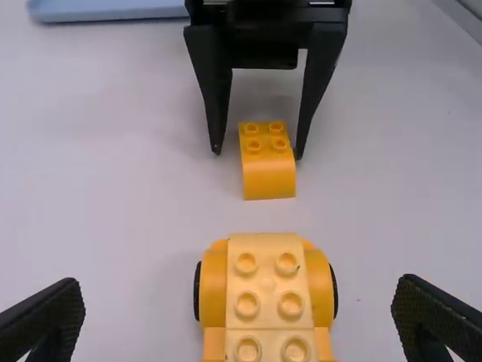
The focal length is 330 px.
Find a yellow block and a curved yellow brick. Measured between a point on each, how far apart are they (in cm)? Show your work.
Yellow block: at (268, 161), depth ≈ 19.4 cm
Curved yellow brick: at (319, 277), depth ≈ 13.1 cm
Gap across the image ≈ 5.3 cm
Depth gap = 19.4 - 13.1 = 6.3 cm
Distance = √(gap across the image² + depth gap²) = √(5.3² + 6.3²) = 8.2 cm
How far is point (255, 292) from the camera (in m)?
0.123
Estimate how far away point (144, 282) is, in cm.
16.7
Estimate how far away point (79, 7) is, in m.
0.391
